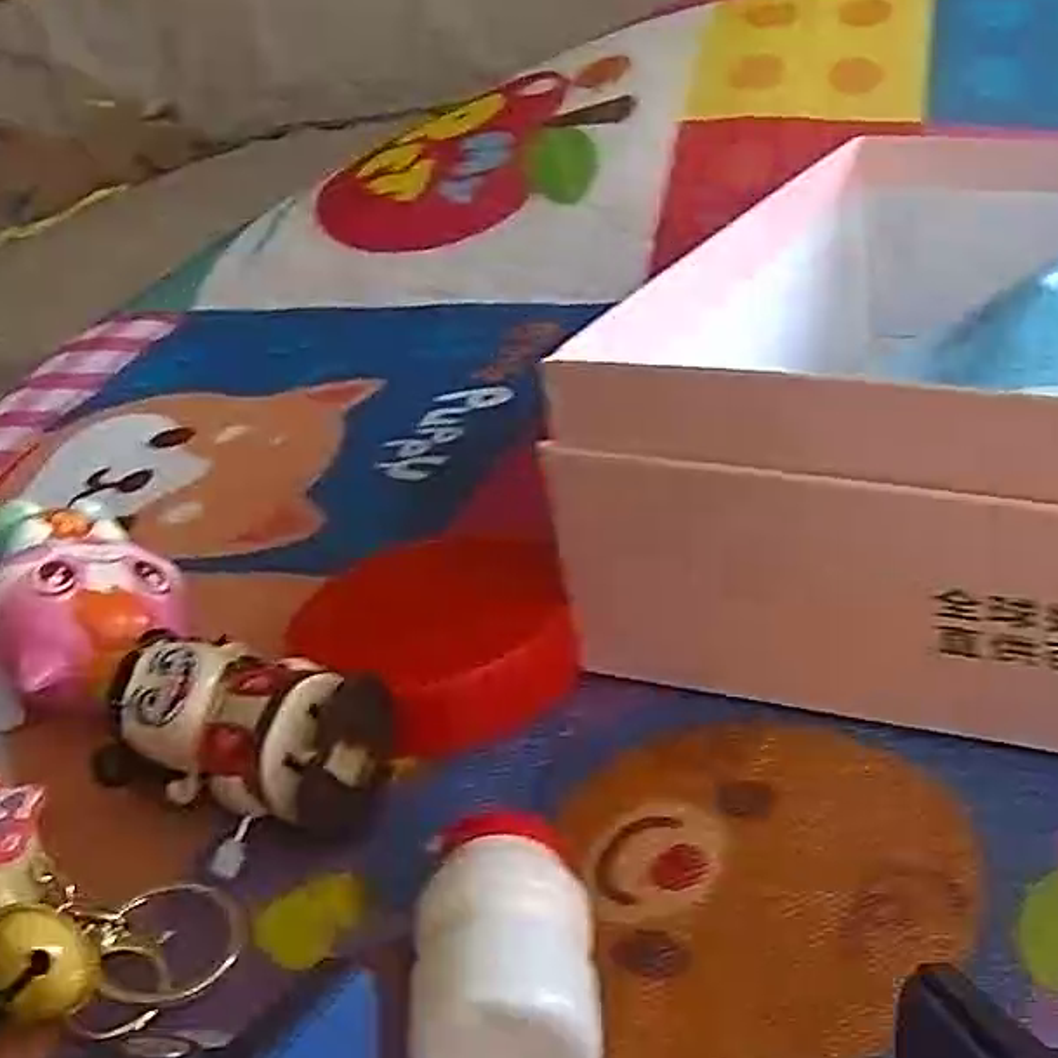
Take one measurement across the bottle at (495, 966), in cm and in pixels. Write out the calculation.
True size: about 2.6 cm
Edge pixels: (409, 966), (596, 966)
Apparent size = 596 - 409 = 187 px
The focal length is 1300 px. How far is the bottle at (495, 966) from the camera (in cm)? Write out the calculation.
Depth = focal length * true size / apparent size = 1300 * 2.6 / 187 = 18.1 cm
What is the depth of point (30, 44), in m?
1.49
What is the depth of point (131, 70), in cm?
145.0
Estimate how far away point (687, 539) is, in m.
0.23
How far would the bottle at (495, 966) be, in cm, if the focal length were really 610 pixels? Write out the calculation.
Depth = focal length * true size / apparent size = 610 * 2.6 / 187 = 8.5 cm
